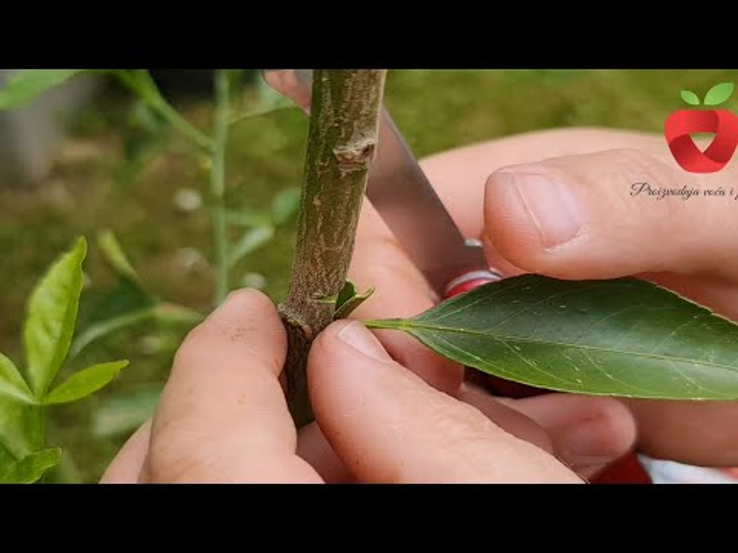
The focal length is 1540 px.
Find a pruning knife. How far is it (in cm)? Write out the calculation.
Position in the image: (431, 235)
Endpoints: (302, 69), (621, 481)
Size in the image = √((621 − 302)² + (481 − 69)²) = 521 px
Actual size ≈ 9.1 cm
Distance from the camera = focal length × actual size ÷ size in the image = 1540 × 9.1 ÷ 521 = 26.9 cm
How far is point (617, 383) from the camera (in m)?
0.218
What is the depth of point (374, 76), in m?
0.204
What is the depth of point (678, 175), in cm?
26.5
